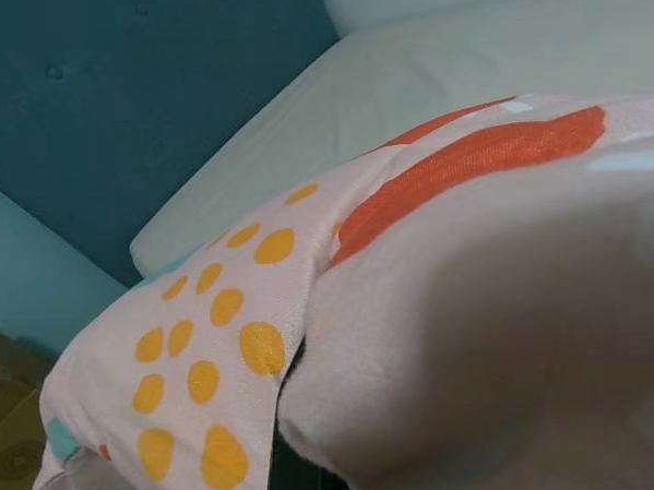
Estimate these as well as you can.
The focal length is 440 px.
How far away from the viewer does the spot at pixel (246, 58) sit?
Roughly 103.7 cm
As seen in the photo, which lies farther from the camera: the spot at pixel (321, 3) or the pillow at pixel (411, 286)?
The spot at pixel (321, 3)
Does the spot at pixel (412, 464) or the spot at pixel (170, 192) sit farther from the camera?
The spot at pixel (170, 192)
